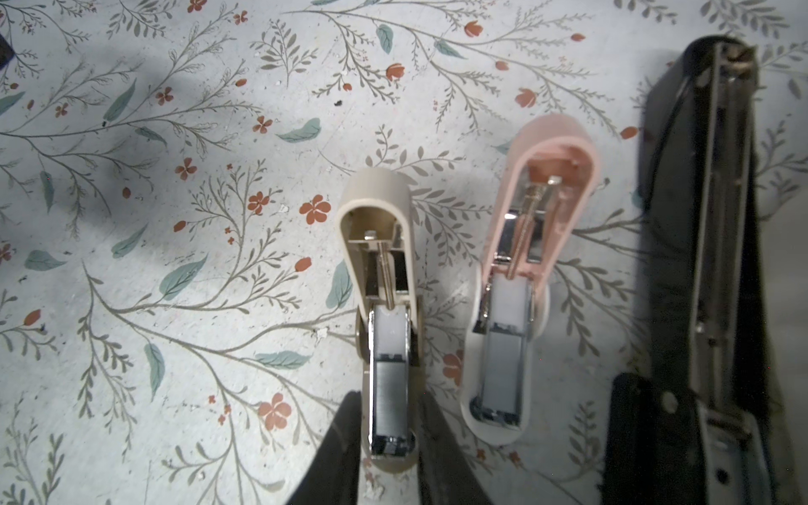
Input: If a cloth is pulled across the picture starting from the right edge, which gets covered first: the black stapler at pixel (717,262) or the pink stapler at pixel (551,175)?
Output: the black stapler
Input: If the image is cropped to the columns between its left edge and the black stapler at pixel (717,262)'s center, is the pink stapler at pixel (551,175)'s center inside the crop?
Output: yes
